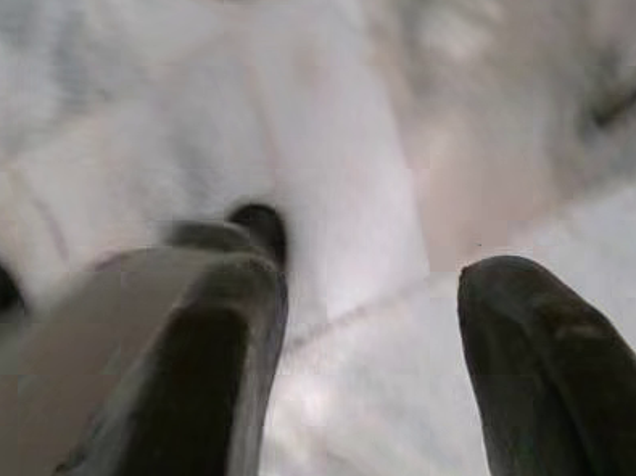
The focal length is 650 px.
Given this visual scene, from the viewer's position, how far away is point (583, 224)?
2.093 feet

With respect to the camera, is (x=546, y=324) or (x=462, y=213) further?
(x=462, y=213)

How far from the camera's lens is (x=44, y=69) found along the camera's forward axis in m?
0.607

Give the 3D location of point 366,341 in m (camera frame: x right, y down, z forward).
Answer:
(0.047, 0.102, 0.635)

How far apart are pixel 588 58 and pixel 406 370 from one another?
351 mm

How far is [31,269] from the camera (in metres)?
0.620

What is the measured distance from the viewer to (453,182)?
0.626 meters

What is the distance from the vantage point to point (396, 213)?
626mm

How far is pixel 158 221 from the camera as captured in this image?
24.40 inches

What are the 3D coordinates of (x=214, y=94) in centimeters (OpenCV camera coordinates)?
(-9.7, -13.5, 61.1)

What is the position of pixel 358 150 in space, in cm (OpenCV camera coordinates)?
(3.8, -8.4, 62.0)

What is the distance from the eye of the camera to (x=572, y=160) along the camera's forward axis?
63.0 cm

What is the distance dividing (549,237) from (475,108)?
5.78 inches

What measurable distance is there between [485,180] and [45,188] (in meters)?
0.420

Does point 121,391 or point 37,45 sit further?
point 37,45

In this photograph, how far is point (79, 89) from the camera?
609mm

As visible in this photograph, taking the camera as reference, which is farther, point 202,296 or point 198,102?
point 198,102

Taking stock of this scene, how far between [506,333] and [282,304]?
28mm

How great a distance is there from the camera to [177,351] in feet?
0.215

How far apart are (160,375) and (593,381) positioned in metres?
0.042

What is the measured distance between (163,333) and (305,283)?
0.562 metres
